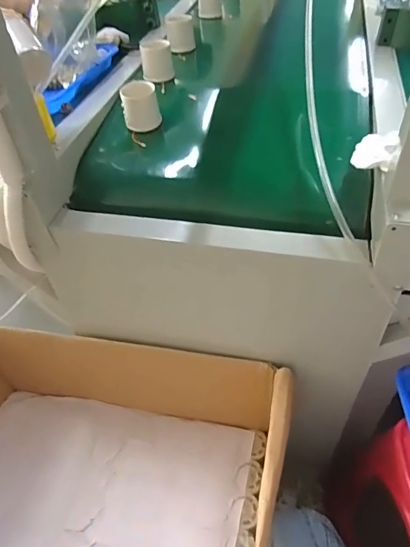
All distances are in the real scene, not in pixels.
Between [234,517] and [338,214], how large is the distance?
0.543m

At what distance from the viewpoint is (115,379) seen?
0.800m

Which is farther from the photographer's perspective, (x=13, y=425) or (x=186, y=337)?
(x=13, y=425)

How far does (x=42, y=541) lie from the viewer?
0.678 m

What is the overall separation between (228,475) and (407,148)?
2.039ft

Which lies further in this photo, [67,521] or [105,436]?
[105,436]

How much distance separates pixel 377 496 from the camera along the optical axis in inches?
29.35

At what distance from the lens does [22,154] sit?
48.0 cm

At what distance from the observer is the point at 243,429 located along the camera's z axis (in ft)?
2.656

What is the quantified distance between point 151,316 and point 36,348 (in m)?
0.228

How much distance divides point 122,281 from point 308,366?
324 mm

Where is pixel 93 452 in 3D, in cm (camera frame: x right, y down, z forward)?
(-21.6, 34.5, 78.0)

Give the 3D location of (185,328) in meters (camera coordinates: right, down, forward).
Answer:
(-0.034, 0.095, 0.698)

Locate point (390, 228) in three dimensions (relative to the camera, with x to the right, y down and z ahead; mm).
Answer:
(187, -45, 406)

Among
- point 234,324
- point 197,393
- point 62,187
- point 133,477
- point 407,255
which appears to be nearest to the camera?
point 407,255

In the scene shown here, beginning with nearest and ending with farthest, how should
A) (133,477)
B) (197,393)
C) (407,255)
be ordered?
(407,255)
(133,477)
(197,393)

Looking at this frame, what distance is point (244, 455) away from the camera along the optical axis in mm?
761

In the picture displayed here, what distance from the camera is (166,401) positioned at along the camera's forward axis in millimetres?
828

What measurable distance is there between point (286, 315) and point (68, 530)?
0.520 metres

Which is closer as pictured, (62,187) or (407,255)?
(407,255)

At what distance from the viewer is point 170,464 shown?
76.2 centimetres

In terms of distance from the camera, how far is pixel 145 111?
1.965 ft

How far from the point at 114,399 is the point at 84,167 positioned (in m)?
0.463
